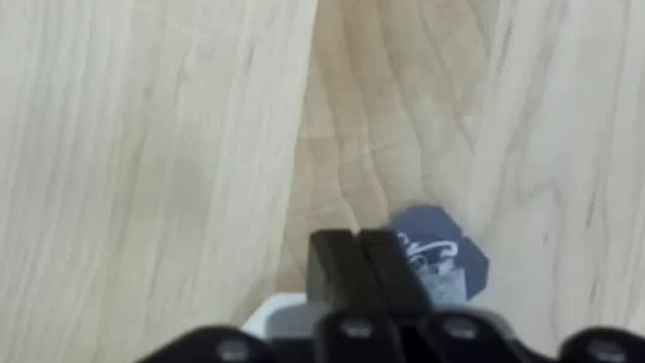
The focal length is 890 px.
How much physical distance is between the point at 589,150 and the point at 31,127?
0.14m

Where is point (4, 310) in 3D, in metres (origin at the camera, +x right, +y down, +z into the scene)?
(-0.078, 0.032, 0.211)

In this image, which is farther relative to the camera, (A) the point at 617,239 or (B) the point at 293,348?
(A) the point at 617,239

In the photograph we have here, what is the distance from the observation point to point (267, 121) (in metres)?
0.21

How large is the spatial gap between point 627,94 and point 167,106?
0.11m

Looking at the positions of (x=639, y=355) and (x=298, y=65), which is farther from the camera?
(x=298, y=65)

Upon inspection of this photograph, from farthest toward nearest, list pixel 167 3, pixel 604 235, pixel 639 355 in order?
pixel 604 235 > pixel 167 3 > pixel 639 355

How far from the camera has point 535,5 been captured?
0.726 ft

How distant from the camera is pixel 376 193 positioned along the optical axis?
22.1 cm

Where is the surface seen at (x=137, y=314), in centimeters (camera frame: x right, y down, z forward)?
(-4.6, 3.3, 21.6)

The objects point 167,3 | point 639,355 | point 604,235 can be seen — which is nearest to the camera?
point 639,355

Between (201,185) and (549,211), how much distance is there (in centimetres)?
8.5

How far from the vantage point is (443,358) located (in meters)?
0.12

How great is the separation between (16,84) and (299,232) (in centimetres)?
7.7

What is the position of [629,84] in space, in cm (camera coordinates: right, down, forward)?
(7.2, -2.3, 22.7)

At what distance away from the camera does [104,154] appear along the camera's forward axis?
8.27 inches

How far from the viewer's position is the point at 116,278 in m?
0.21

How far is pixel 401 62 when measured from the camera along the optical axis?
0.22m

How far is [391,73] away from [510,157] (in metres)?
0.04

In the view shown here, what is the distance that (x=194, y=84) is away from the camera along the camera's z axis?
0.21 metres

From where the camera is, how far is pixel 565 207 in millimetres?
228

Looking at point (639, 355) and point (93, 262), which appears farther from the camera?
point (93, 262)

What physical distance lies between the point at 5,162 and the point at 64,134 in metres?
0.02
